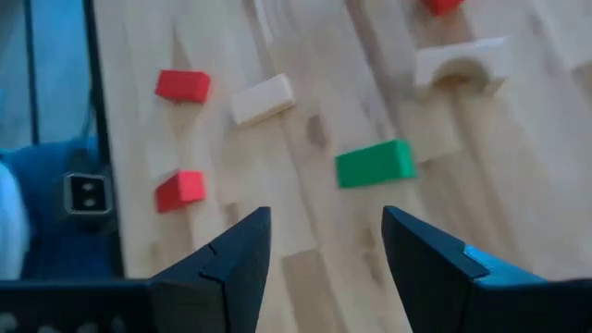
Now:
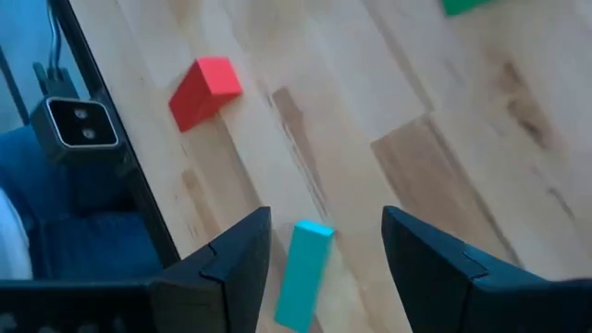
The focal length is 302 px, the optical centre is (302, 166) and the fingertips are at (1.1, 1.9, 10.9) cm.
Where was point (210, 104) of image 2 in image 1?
[181, 203]
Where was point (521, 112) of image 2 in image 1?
[370, 262]
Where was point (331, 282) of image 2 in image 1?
out of view
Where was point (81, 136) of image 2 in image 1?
[83, 204]
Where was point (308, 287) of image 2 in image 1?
out of view
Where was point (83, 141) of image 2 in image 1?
[83, 208]
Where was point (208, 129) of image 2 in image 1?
[177, 216]
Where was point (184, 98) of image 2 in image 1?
[165, 193]
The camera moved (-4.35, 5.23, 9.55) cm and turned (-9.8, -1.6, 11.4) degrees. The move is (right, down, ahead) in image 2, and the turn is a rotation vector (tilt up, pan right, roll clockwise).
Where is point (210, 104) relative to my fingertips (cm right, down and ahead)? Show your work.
Same point in image 1: (181, 203)
Lens distortion: small
With the camera's turn undone = (181, 203) rotated by (9.8, 1.6, -11.4) degrees = (196, 173)
Parallax in y = 173 - 104 = 69 px
Pixels from centre = 173 - 166 = 7 px
Depth = (focal length · move down - pixels from centre · move ahead) / parallax = (302 · 5.23 - 7 · 9.55) / 69 = (1579.46 - 66.85) / 69 = 1512.61 / 69 = 21.9 cm
Right of the camera = (x - centre x) · depth / focal length = (210 - 302) · 21.9 / 302 = -6.7 cm
Down from the camera = (y - centre y) · depth / focal length = (104 - 166) · 21.9 / 302 = -4.5 cm
From the fingertips = (right, down, depth) - fingertips = (-6.7, -4.5, 21.9) - (1.1, 1.9, 10.9) = (-7.8, -6.4, 11.0) cm
Between the fingers? no
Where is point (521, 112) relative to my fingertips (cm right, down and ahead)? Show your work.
Same point in image 1: (370, 262)
Lens distortion: small
With the camera's turn undone = (370, 262) rotated by (9.8, 1.6, -11.4) degrees = (389, 193)
Parallax in x = 389 - 521 = -132 px
Pixels from centre = 389 - 302 = 87 px
Depth = (focal length · move right - pixels from centre · move ahead) / parallax = (302 · (-4.35) - 87 · 9.55) / (-132) = (-1313.7 - 830.85) / (-132) = -2144.55 / (-132) = 16.2 cm
Right of the camera ≈ 11.9 cm
Down from the camera ≈ -3.0 cm
From the fingertips = (right, down, depth) - fingertips = (11.9, -3.0, 16.2) - (1.1, 1.9, 10.9) = (10.8, -4.9, 5.3) cm
Between the fingers? no
